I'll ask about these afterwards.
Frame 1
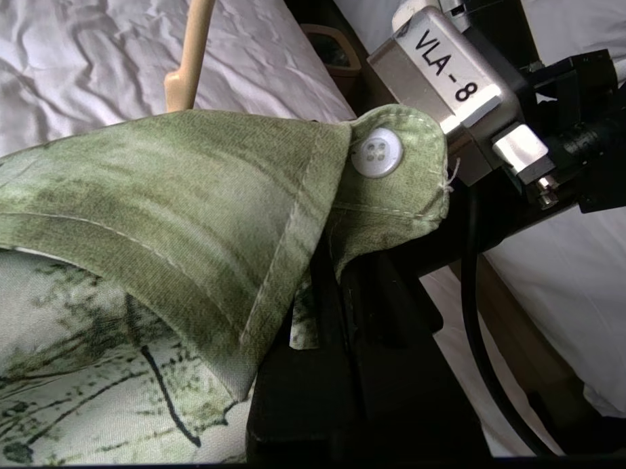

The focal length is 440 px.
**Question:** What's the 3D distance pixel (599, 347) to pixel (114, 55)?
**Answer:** It comes to 42.0 inches.

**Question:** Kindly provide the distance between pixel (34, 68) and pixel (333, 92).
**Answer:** roughly 17.1 inches

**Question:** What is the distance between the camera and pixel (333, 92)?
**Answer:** Maybe 29.0 inches.

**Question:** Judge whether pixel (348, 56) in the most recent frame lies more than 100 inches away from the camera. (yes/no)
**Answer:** No.

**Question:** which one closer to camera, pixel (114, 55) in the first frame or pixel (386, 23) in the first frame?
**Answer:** Pixel (114, 55) in the first frame is closer to the camera.

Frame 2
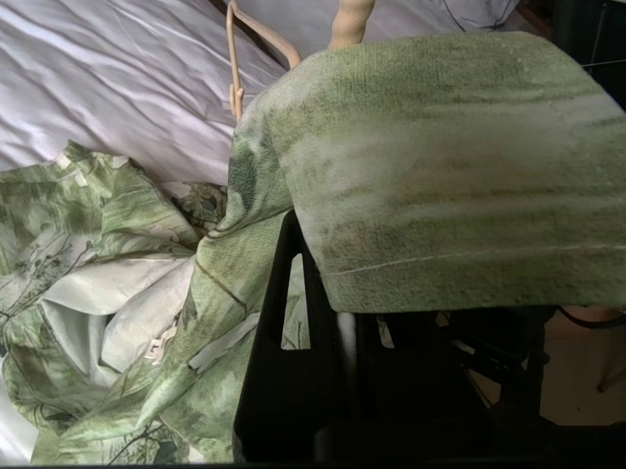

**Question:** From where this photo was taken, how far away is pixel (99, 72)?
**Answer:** About 20.5 inches.

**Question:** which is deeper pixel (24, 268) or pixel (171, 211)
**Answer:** My answer is pixel (171, 211).

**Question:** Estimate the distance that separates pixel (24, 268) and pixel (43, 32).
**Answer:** Close to 13.2 inches.

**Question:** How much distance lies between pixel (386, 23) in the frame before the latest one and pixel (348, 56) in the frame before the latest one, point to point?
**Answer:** About 5.7 inches apart.

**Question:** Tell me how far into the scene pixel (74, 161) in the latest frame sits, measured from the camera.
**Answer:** About 16.5 inches from the camera.

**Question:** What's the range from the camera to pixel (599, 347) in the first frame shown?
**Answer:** I'd say 37.7 inches.

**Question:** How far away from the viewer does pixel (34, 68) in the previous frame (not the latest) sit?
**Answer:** I'd say 20.6 inches.

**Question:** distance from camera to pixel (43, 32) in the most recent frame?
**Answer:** Somewhere near 20.3 inches.

